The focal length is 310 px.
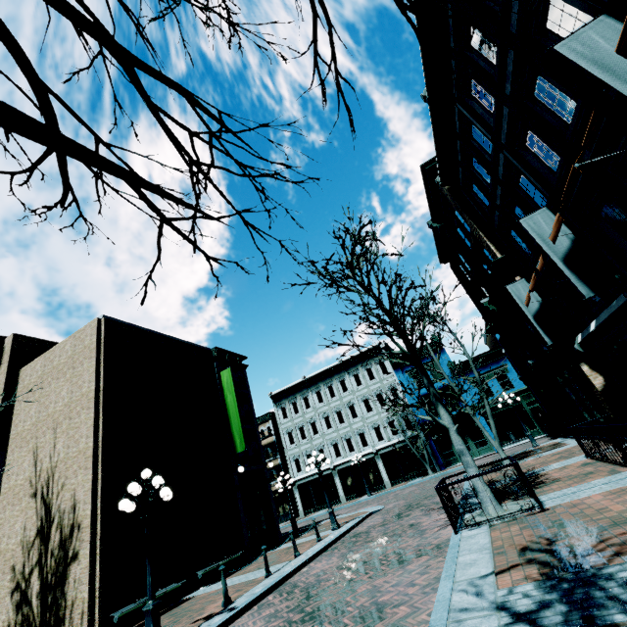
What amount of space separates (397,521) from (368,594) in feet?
24.2

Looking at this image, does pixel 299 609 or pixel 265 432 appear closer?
pixel 299 609

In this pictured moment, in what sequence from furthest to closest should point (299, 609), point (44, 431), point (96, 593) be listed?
point (44, 431) → point (96, 593) → point (299, 609)

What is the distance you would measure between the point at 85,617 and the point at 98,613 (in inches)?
12.9

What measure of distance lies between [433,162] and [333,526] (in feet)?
64.2

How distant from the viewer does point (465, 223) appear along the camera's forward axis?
58.3 ft

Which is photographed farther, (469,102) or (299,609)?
(469,102)

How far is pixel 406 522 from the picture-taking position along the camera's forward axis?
11.8 m

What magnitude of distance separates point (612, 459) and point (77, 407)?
61.7ft

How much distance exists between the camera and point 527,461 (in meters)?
15.2

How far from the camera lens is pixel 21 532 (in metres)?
12.2

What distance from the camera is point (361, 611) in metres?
5.53

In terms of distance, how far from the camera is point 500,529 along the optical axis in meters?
6.82

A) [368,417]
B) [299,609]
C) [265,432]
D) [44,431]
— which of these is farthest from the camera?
[265,432]

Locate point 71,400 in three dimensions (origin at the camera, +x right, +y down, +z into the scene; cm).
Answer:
(-1046, 374, 1352)

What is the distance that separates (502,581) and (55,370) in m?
18.2

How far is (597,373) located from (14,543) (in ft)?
75.5

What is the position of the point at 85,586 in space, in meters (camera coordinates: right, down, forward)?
(-7.25, 8.68, 9.98)

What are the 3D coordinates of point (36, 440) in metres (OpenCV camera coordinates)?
(-12.08, 5.54, 13.69)

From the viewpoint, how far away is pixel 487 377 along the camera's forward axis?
29375 mm

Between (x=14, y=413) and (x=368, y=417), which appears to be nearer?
(x=14, y=413)

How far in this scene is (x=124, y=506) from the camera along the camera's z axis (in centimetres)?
745

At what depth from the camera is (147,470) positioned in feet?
27.3
